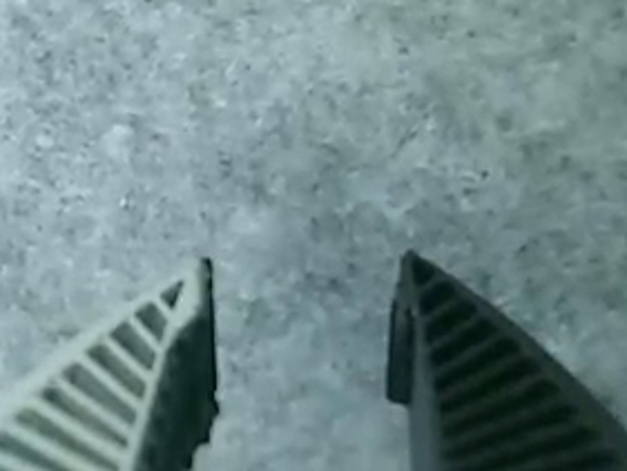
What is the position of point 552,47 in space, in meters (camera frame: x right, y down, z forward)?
(0.034, -0.027, 0.141)

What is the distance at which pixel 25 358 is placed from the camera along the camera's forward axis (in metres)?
0.150

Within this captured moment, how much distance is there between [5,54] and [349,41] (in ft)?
0.164

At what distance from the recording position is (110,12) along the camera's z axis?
0.473ft

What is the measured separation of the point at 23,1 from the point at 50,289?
42 millimetres

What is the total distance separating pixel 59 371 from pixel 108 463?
16 mm

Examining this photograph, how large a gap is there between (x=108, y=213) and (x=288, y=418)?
0.130ft

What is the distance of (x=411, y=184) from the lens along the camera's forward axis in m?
0.144

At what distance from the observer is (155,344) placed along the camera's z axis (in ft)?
0.369

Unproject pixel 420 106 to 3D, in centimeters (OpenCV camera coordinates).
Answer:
(1.5, -1.8, 14.3)

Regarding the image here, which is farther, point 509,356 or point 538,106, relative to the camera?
point 538,106

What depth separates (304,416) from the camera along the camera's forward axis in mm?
148

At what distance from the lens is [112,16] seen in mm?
144

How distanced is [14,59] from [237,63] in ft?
0.107

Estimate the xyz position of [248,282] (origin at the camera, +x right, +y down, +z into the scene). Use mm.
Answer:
(-9, 7, 147)

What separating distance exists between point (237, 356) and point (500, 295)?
3.9cm

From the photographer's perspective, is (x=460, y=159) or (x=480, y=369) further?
(x=460, y=159)

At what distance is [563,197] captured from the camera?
5.63 inches

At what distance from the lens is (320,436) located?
0.488ft

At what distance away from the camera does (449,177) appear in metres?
0.144

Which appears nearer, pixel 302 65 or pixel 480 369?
pixel 480 369
